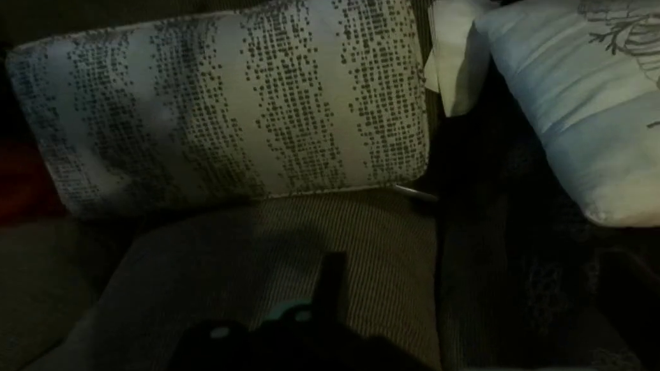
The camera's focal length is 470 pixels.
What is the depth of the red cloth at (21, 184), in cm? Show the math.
True size ~ 13.1 cm
Endpoints: (21, 143), (21, 220)
Size in the image = 220 - 143 = 77 px
Distance from the camera = focal length * true size / size in the image = 470 * 13.1 / 77 = 80.0 cm
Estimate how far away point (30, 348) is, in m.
0.625
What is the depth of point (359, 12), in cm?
57.8
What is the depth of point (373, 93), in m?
0.597
